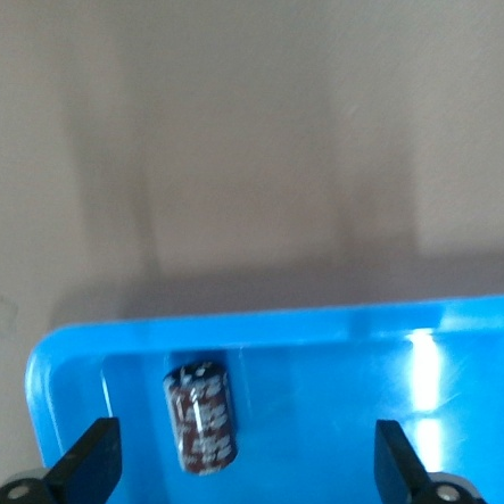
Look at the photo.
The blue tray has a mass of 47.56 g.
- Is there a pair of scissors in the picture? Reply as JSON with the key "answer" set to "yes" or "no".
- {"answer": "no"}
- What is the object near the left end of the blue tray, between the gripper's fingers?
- A dark brown capacitor
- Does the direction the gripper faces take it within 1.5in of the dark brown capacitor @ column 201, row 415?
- Yes.
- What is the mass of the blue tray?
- 47.56 g
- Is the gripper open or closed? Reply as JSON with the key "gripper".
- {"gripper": "open"}
